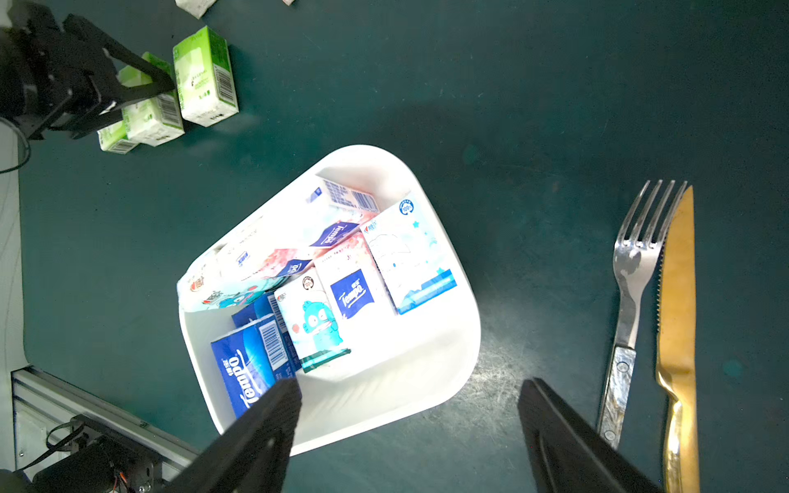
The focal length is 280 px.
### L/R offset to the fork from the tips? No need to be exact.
Right 16cm

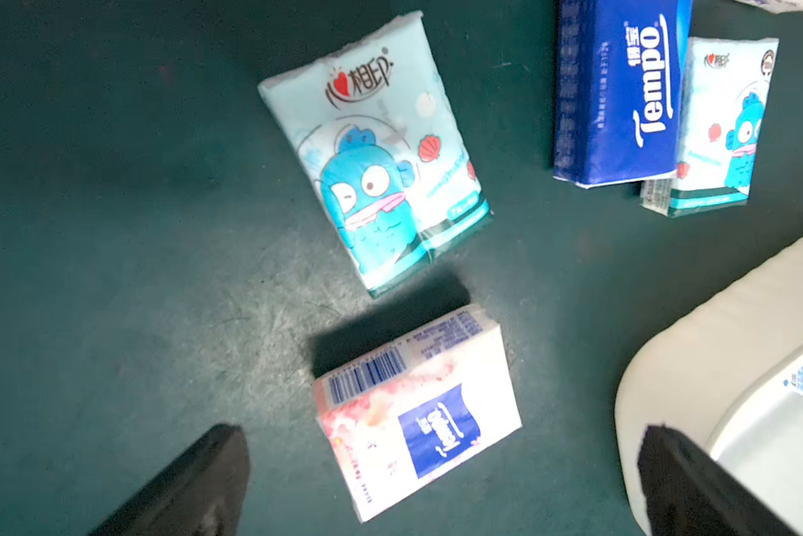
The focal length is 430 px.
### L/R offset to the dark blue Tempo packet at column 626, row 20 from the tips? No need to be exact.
Right 7cm

